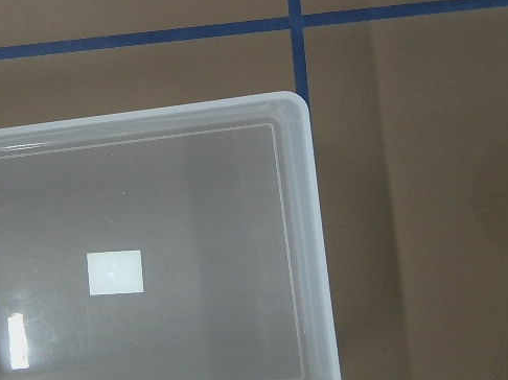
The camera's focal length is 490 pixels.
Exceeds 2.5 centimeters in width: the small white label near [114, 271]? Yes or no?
Yes
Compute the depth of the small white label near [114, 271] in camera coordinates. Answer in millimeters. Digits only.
394
